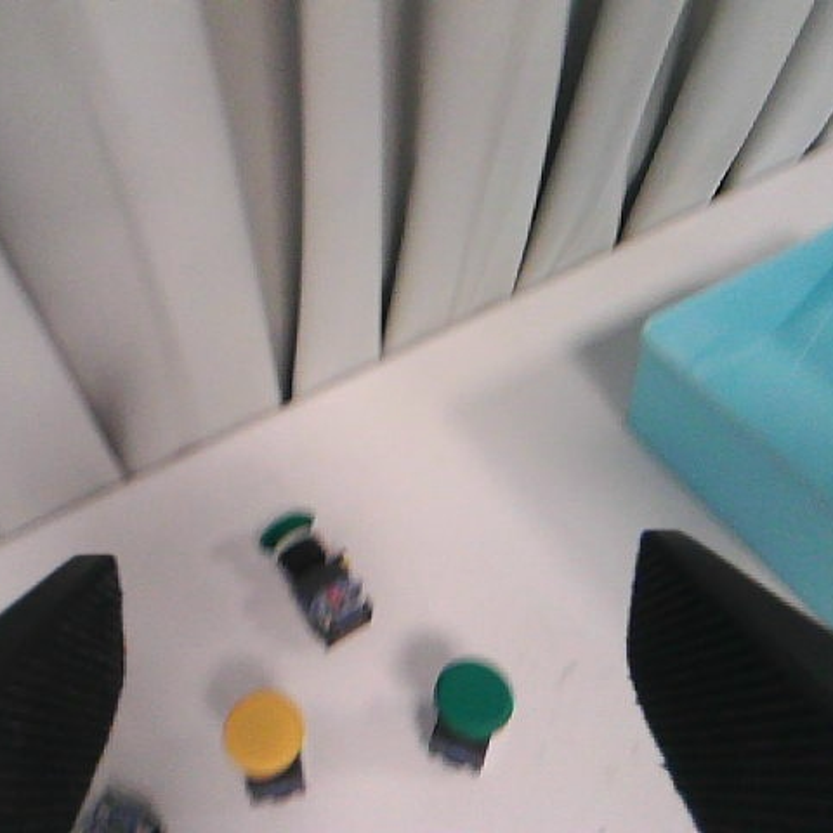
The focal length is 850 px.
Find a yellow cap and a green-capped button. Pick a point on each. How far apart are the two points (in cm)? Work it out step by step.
Yellow cap: pixel (264, 728), depth ~ 40.1 cm
Green-capped button: pixel (472, 689), depth ~ 41.5 cm
Difference across the image ~ 10.0 cm
Depth difference = 41.5 - 40.1 = 1.4 cm
Straight-line distance = sqrt(difference across the image**2 + depth difference**2) = sqrt(10.0**2 + 1.4**2) = 10.1 cm
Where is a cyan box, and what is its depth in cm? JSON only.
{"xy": [795, 391], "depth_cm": 61.3}
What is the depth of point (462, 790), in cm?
45.7
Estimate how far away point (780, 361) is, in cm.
63.0
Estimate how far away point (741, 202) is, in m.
0.749
